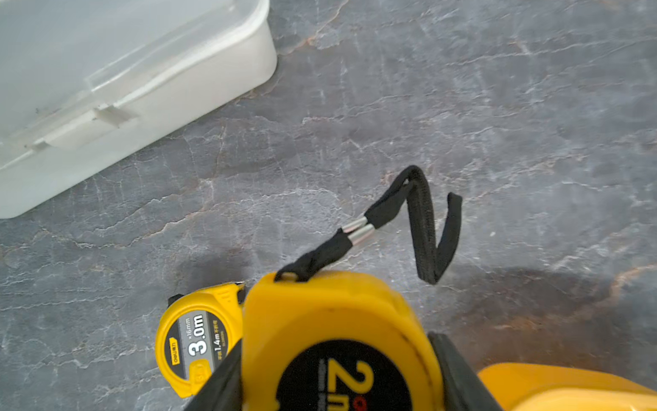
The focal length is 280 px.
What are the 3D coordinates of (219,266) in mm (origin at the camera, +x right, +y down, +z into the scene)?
(-83, 43, 224)

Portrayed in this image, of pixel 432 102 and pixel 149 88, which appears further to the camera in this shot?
pixel 432 102

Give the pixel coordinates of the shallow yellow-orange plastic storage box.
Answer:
[587, 409]

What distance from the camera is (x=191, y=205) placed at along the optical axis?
22.9 cm

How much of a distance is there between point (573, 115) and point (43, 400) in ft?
1.489

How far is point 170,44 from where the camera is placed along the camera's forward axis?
0.507ft

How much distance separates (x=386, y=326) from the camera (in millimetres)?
72

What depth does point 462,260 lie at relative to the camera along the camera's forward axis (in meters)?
0.216

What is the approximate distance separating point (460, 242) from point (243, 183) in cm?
17.5

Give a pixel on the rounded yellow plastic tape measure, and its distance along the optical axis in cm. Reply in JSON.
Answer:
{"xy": [337, 321], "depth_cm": 7.4}

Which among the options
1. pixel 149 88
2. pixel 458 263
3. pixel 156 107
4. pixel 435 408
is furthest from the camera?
pixel 458 263

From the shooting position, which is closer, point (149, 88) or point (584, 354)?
point (149, 88)

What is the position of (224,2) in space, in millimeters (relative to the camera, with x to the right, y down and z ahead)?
(-55, -101, 149)

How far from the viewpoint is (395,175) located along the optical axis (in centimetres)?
22.4

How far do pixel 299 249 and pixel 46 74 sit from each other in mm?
167

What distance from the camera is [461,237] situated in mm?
217

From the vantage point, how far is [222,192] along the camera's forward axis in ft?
0.750

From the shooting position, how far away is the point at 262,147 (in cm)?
23.0

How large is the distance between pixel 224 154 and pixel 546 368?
0.274 meters
